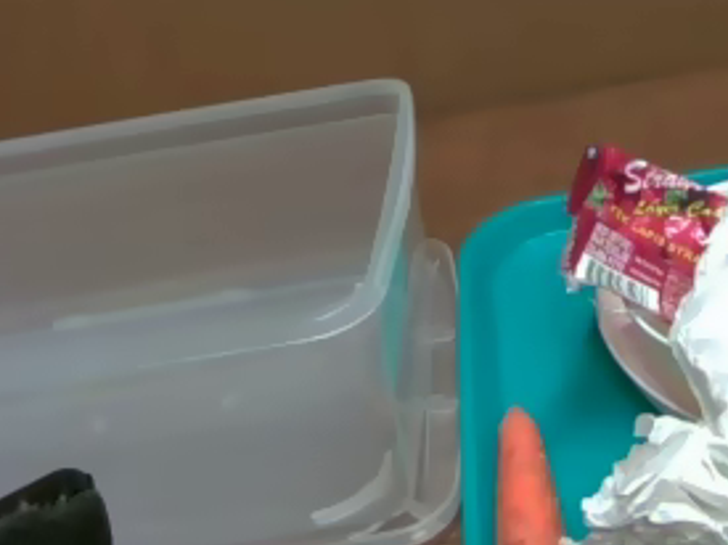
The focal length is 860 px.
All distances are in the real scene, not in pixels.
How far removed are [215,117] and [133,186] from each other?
6.2 centimetres

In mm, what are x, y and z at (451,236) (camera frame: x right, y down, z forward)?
(49, -20, 473)

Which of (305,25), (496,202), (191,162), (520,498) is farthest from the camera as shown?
(305,25)

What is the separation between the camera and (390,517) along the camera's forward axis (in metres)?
0.312

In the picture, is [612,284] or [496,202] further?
[496,202]

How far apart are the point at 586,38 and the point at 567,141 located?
0.314 feet

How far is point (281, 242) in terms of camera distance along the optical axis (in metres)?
0.460

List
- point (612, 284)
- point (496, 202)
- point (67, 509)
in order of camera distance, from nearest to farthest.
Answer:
point (67, 509) → point (612, 284) → point (496, 202)

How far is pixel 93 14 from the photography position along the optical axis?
618 mm

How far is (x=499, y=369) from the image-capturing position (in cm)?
36.4

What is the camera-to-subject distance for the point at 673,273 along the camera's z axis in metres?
0.313

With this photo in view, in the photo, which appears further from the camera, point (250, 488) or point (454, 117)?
point (454, 117)

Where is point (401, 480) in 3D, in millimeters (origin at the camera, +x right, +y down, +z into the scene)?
(15, 76, 326)

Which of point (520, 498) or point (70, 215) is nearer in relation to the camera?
point (520, 498)

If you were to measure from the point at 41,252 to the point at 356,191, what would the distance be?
6.79 inches

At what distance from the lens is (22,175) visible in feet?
1.503

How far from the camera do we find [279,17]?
602 millimetres

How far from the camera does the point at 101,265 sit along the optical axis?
0.484 metres

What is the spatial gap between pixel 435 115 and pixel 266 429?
37.8 cm

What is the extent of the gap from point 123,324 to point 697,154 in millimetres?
331

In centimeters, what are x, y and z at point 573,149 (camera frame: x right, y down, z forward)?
(13.2, -7.8, 52.8)

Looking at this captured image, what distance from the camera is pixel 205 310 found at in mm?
463

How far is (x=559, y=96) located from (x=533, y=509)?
1.282ft
